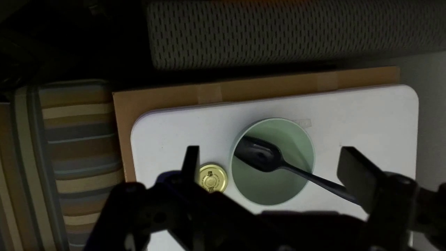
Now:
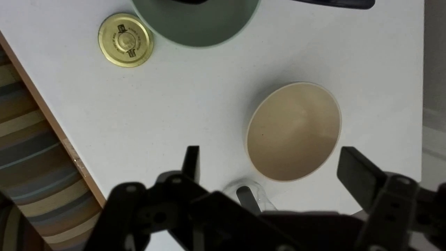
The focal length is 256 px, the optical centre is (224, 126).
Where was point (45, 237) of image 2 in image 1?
out of view
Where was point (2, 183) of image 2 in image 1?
out of view
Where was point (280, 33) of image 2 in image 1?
[311, 188]
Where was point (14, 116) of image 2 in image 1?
hidden
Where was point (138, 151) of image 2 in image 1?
out of view
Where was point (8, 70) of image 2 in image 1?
[117, 176]
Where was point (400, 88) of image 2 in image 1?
hidden
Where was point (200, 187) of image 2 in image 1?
on the gripper
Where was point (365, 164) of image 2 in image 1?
on the gripper
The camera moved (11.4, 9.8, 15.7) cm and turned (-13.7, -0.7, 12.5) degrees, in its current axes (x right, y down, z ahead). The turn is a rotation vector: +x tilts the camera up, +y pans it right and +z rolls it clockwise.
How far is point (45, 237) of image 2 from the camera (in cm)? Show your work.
Match in image 1: out of view, so can't triangulate
Depth ≈ 45.1 cm
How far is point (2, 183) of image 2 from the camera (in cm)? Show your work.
Match in image 1: out of view, so can't triangulate
Depth ≈ 39.9 cm
